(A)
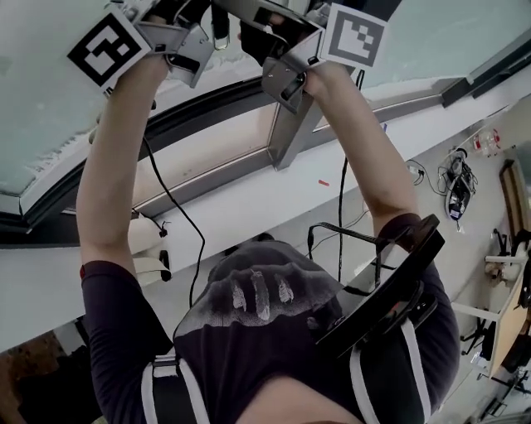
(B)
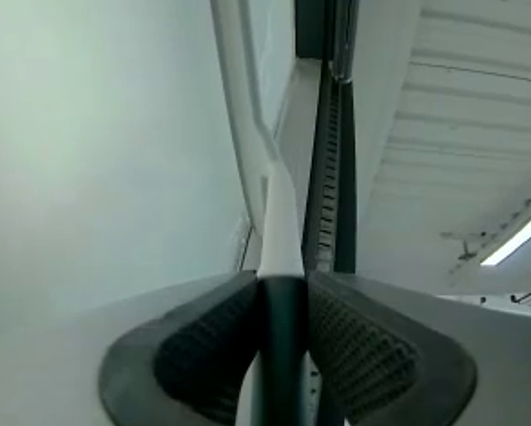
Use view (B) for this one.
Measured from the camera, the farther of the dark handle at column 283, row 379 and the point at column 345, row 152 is the point at column 345, row 152.
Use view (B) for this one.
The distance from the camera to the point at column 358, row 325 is 8.3 cm.
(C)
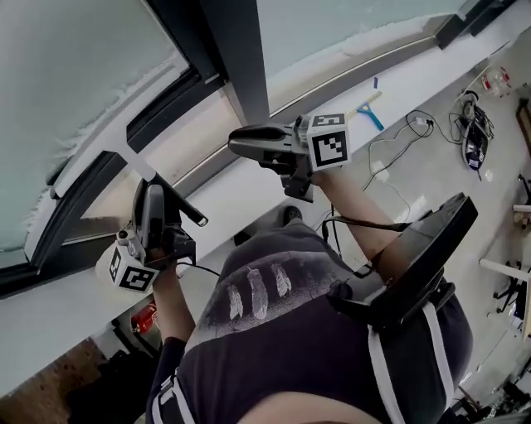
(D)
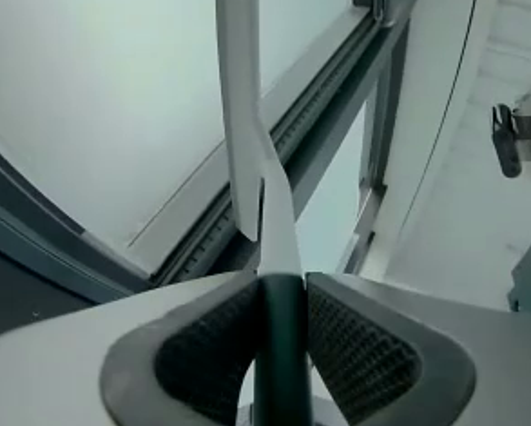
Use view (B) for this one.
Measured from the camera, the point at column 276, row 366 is 10.9 cm away.
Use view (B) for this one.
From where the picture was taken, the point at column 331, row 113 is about 37.2 cm away.
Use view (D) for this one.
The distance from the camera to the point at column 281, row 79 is 43.5 cm.
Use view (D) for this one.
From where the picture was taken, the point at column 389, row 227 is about 287.8 cm away.
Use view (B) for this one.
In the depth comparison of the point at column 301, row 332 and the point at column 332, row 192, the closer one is the point at column 301, row 332.
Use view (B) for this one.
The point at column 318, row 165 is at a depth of 32.2 cm.
